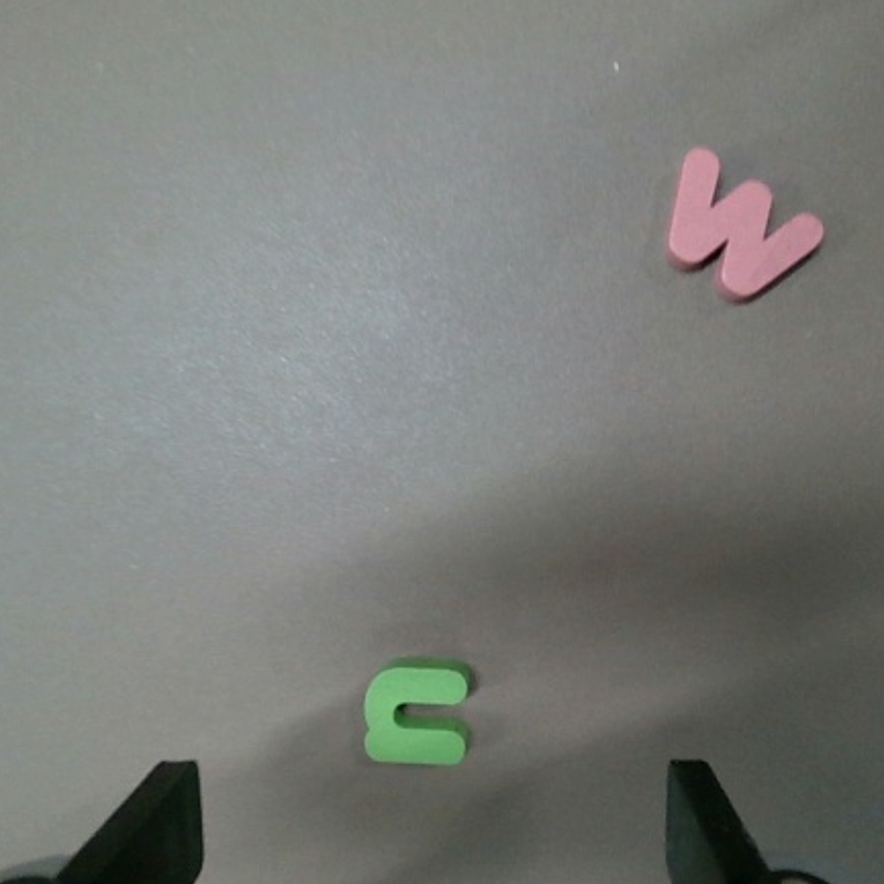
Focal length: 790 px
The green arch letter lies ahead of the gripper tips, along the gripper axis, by 2cm.
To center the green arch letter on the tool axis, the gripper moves 1cm to the left and 0cm up.
